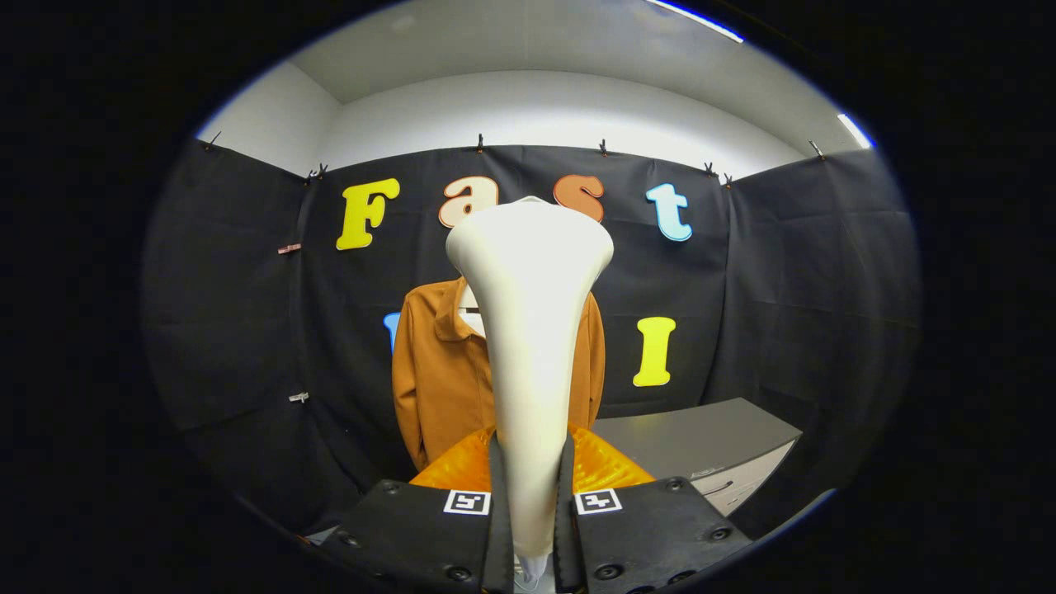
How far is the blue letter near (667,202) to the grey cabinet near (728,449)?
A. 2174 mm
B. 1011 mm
B
